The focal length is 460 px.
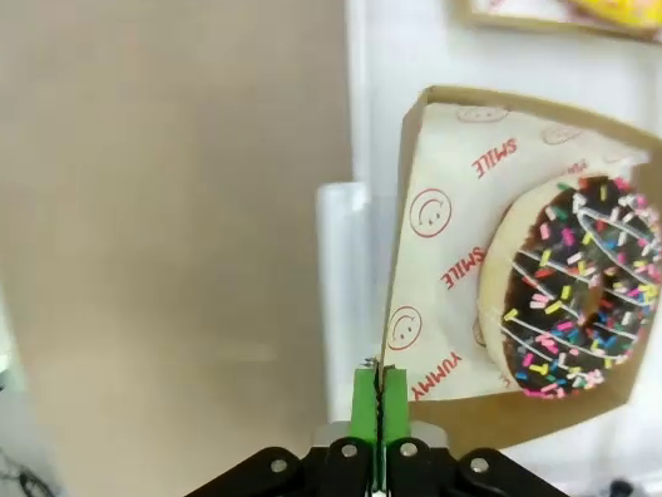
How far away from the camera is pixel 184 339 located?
24.8cm

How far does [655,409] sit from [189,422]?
287mm

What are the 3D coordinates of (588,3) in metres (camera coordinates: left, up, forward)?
(-0.109, 0.109, 0.156)

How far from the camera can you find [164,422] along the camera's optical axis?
26.5 centimetres

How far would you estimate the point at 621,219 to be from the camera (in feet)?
0.52

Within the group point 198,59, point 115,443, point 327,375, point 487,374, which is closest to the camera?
point 487,374

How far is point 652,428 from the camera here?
0.699ft

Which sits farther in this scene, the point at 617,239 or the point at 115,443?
the point at 115,443

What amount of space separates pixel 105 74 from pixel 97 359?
173 mm

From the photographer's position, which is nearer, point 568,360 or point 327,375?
point 568,360

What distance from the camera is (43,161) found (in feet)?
0.78

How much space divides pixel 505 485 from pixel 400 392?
0.166ft

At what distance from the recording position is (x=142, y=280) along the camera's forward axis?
0.24 meters

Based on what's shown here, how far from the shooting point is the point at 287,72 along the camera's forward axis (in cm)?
20.6

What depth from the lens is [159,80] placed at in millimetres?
216

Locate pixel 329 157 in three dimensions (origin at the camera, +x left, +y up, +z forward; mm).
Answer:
(1, 43, 213)

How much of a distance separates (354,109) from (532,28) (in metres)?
0.09

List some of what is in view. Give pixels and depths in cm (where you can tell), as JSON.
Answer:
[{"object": "sprinkled donut", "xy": [579, 286], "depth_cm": 16.7}, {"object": "brown cardboard tray", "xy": [439, 213]}]
